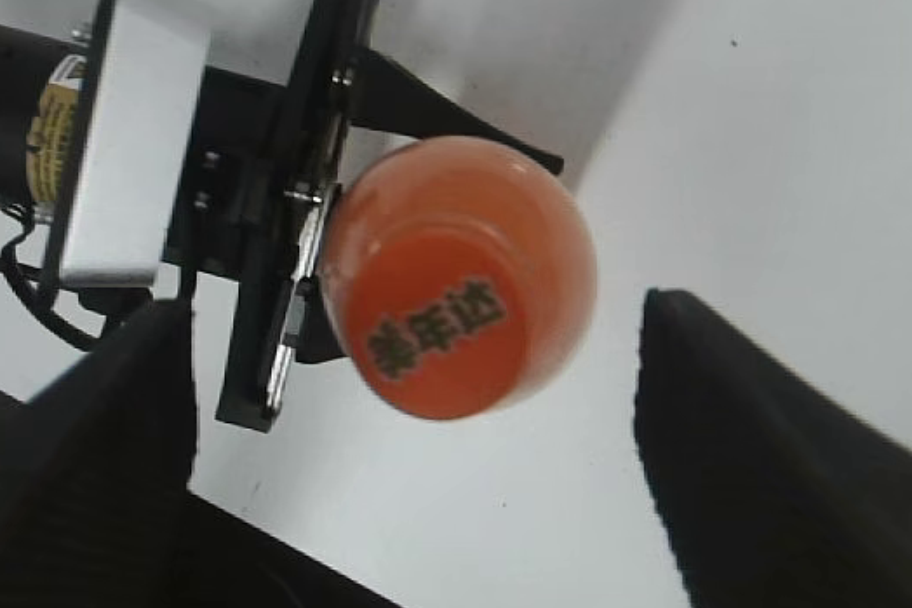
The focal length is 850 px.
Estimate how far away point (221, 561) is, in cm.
39.1
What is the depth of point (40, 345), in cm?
37.9
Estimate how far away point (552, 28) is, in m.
0.349
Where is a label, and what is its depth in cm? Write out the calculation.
Position in the image: (49, 131)
Opposite edges: (33, 200), (68, 56)
Size in pixels = sqrt((68 - 33)**2 + (200 - 56)**2) = 148 px
Physical size ~ 4.7 cm
Depth = focal length * physical size / size in pixels = 850 * 4.7 / 148 = 27.0 cm
